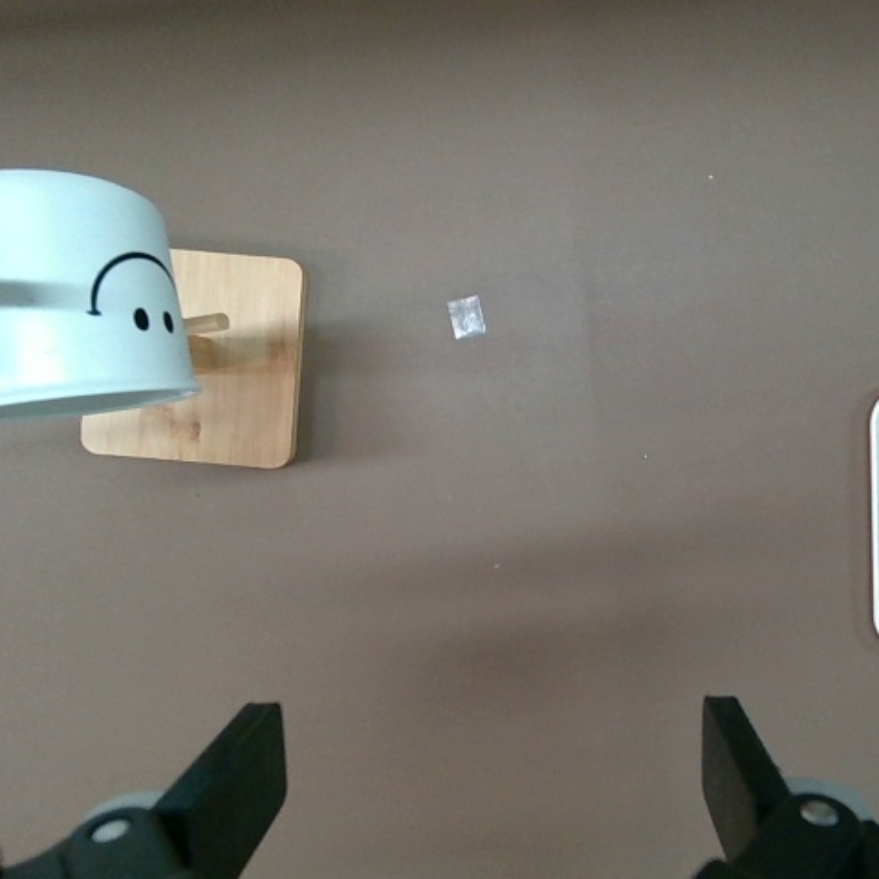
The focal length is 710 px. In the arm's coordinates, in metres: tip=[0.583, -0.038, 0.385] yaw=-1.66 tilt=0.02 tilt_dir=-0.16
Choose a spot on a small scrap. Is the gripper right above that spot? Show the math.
Small scrap: pixel (471, 315)
Going straight down, the gripper lands at: (529, 493)
Error right in the image ≈ -0.042 m
Error up in the image ≈ 0.138 m
Image right, in the arm's axes = (cos(yaw), sin(yaw)) = (cos(-1.66), sin(-1.66)) = (-0.089, -0.996)
Image up, in the arm's axes = (-sin(yaw), cos(yaw)) = (0.996, -0.089)
Move = error right · image right + error up · image up = -0.042 · (-0.089, -0.996) + 0.138 · (0.996, -0.089) = (0.141, 0.030) m
New position = tip + move = (0.583, -0.038) + (0.141, 0.030) = (0.724, -0.008) m
Length of the move = √(0.141² + 0.030²) = 0.144 m
Lined up (within 0.02 m)? 0.144 ≥ 0.02, so no
